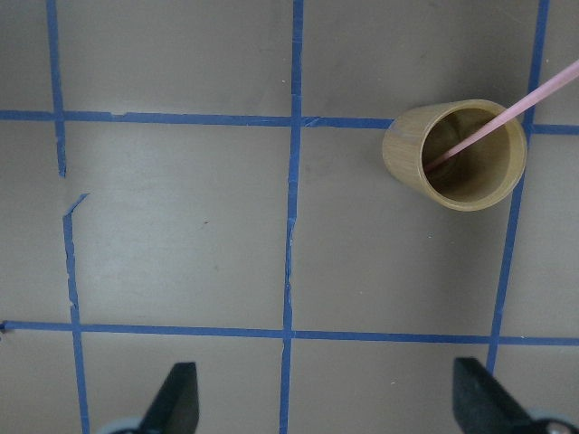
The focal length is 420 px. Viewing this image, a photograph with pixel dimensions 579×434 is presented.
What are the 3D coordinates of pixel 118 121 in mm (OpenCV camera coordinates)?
(-183, -96, 434)

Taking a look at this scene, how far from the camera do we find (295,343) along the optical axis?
488 millimetres

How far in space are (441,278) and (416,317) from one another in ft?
0.18

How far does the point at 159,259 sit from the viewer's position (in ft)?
1.53

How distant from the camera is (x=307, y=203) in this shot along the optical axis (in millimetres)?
451

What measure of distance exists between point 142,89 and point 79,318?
0.894ft

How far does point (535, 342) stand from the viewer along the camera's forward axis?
484mm

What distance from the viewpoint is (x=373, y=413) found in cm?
50.8

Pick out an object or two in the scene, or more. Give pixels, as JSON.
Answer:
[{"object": "bamboo holder", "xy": [456, 153]}]

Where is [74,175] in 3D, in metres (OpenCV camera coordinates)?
(-0.236, -0.041, 0.448)

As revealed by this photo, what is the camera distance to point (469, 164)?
393 mm

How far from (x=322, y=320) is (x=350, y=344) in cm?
4.4

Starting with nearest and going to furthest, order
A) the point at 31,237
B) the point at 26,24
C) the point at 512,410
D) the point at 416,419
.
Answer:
the point at 512,410
the point at 26,24
the point at 31,237
the point at 416,419

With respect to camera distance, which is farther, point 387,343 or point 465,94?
point 387,343

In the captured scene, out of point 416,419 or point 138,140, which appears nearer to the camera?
point 138,140

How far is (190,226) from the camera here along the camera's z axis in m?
0.46

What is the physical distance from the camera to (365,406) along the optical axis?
50.6 cm

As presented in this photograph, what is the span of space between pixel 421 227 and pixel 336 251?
0.312ft
